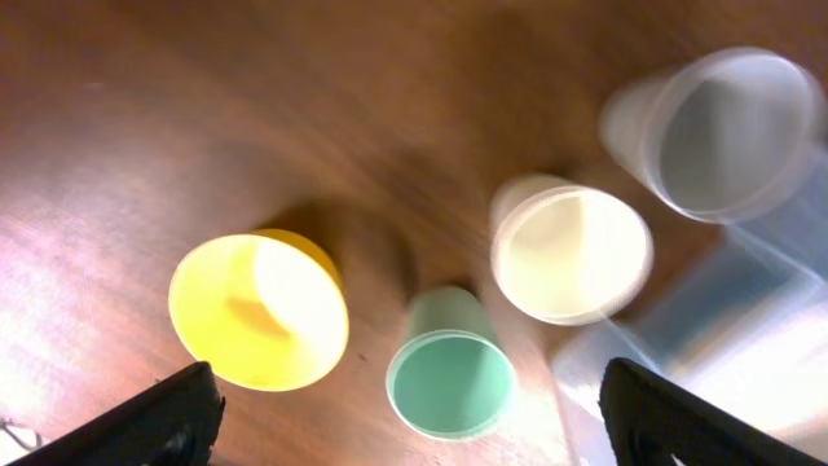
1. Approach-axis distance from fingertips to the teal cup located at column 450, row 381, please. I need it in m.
Something like 0.154 m.
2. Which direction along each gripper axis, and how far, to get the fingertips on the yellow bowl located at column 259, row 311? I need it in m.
You'd move 0.126 m to the left, 0.131 m down and 0.203 m forward.
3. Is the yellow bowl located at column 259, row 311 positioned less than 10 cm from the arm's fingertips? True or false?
false
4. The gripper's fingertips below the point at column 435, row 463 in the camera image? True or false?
False.
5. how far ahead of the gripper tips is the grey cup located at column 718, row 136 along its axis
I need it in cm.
About 18.3 cm along the axis.
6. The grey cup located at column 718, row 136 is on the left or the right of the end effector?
That's right.
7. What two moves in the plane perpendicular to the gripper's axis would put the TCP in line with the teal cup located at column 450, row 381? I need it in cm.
To line the gripper up with the teal cup located at column 450, row 381 in its own frame, it should move 2.5 cm to the right and 15.6 cm down.
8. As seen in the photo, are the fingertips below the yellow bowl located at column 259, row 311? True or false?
True.
